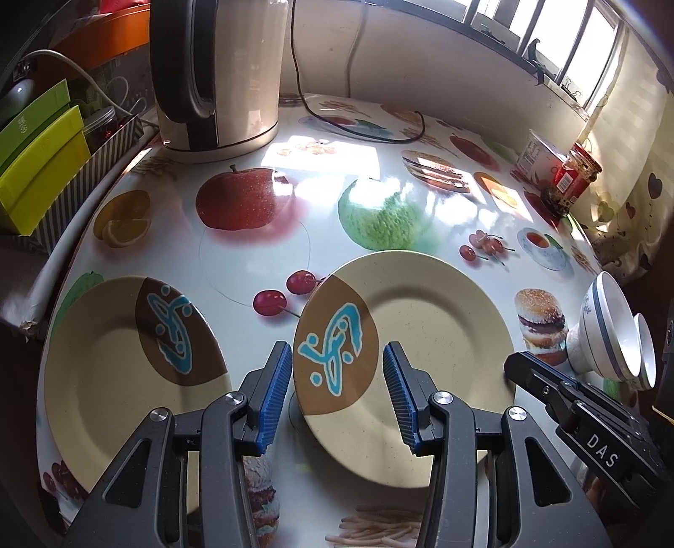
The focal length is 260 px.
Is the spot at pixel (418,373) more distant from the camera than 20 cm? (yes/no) no
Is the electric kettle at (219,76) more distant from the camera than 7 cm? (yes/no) yes
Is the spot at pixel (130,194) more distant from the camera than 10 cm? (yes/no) yes
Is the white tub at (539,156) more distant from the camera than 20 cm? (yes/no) yes
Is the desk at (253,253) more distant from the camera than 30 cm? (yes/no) no
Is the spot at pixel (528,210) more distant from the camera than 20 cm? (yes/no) yes
